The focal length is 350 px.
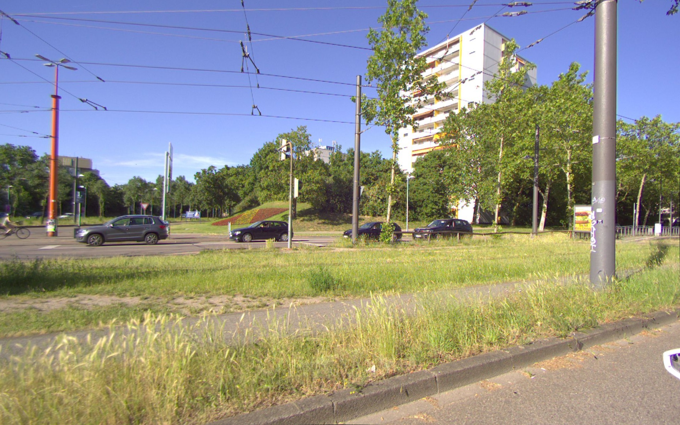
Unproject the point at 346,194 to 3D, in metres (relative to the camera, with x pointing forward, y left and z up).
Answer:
(48.38, -0.61, 2.80)

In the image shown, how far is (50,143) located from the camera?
1020 inches

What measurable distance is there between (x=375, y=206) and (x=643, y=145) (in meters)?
29.2

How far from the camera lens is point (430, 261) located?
7.99 m

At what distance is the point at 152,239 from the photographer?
19.9 metres

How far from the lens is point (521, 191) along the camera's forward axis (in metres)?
66.0

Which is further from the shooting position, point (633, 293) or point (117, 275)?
point (117, 275)

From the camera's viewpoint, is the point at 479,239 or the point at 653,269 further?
the point at 479,239

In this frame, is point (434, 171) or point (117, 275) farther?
point (434, 171)

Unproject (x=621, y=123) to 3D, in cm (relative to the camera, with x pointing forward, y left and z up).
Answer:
(3563, -2849, 899)

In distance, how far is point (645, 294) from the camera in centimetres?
563

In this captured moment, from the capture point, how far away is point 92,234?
60.5 feet

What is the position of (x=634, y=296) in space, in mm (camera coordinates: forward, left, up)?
(5580, -4669, -1246)

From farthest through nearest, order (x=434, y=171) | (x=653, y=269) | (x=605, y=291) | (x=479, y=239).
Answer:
(x=434, y=171), (x=479, y=239), (x=653, y=269), (x=605, y=291)

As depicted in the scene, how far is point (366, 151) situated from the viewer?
60.3 meters

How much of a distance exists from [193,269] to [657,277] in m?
9.51

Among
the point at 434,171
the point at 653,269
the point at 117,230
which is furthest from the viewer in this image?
the point at 434,171

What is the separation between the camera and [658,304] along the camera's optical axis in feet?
16.3

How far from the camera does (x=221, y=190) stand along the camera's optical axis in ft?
183

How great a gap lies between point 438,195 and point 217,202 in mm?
37442

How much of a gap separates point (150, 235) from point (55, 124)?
48.0 feet

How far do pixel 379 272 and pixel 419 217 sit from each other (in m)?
43.7

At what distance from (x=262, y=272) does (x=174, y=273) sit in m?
1.83
